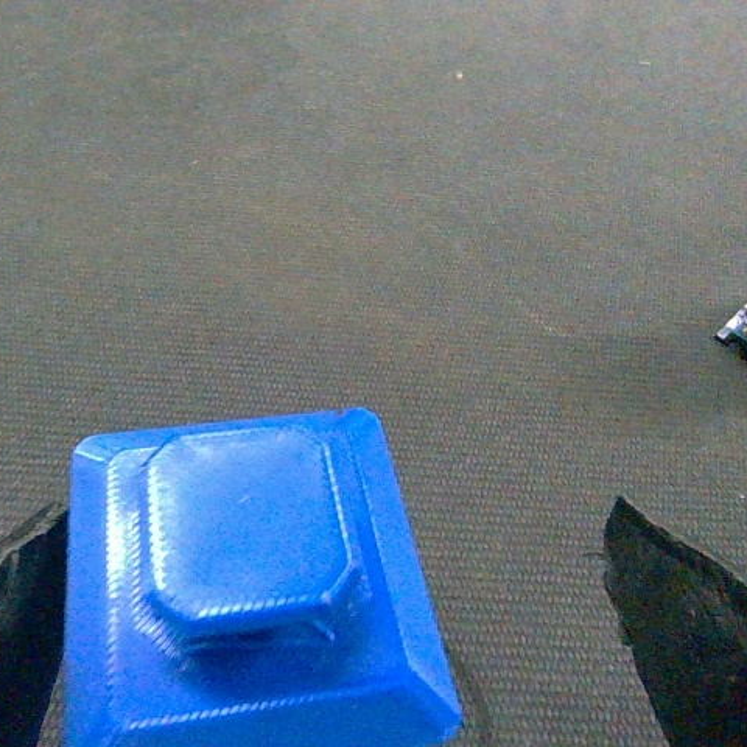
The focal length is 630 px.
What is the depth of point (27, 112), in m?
0.258
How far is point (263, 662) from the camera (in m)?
0.066
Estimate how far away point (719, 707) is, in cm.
7.8
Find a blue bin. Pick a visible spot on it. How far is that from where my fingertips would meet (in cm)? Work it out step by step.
Where the fingertips would meet: pixel (344, 532), depth: about 10.0 cm
Blue bin: pixel (249, 603), depth: about 6.1 cm
Forward = object depth - fingertip depth = 6.1 - 10.0 = -3.9 cm
Right of the fingertips: about -1.3 cm
Down from the fingertips: about -0.2 cm
Distance = sqrt(forward^2 + right^2 + down^2) = sqrt((-3.9)^2 + (-1.3)^2 + (-0.2)^2) = 4.1 cm
